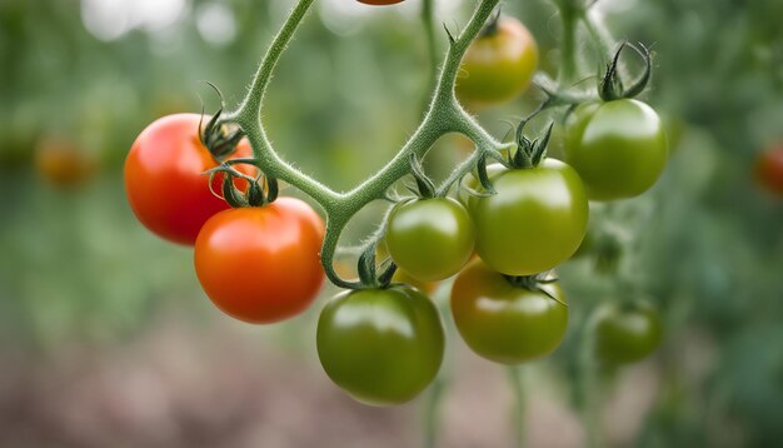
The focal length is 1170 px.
Query: Quick check: the green tomato at (380, 343) wider than 2 cm? Answer yes or no.
Result: yes
Query: width of the ripe red tomato at (174, 178)? Roughly is fine.
Result: The breadth of the ripe red tomato at (174, 178) is about 4 cm.
